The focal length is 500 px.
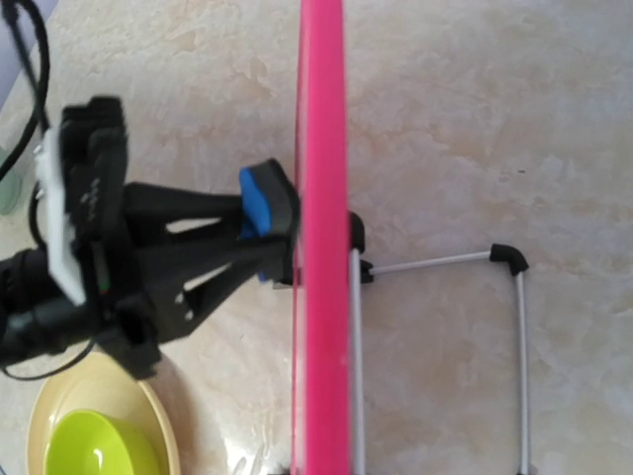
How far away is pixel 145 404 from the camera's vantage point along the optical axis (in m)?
0.393

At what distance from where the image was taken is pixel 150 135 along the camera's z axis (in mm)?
482

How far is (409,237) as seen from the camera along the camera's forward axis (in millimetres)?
336

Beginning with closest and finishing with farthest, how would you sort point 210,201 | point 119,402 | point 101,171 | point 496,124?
point 101,171, point 210,201, point 496,124, point 119,402

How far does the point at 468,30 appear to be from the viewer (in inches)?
13.77

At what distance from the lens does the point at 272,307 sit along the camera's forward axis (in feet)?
1.219

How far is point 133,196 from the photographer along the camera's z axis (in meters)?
0.249

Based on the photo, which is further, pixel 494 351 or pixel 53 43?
pixel 53 43

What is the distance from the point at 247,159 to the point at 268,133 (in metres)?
0.028

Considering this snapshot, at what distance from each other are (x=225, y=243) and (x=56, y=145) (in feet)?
0.328

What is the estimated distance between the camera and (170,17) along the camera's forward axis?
0.516m

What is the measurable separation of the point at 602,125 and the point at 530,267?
104 millimetres

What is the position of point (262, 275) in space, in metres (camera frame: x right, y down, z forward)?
(-0.027, 0.021, 0.282)

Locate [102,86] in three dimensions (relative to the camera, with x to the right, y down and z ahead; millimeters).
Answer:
(-242, -174, 545)

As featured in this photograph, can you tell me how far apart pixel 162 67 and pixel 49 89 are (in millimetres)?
218

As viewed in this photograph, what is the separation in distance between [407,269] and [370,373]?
0.073 m

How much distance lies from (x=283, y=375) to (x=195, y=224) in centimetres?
14.8

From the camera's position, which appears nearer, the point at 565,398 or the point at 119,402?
the point at 565,398

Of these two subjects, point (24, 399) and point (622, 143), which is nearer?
point (622, 143)

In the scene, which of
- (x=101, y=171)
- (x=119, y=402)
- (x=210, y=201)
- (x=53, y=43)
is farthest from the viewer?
(x=53, y=43)

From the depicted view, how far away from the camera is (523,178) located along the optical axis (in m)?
0.309

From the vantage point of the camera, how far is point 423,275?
1.068 feet

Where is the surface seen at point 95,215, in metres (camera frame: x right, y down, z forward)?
(-0.087, -0.009, 0.193)
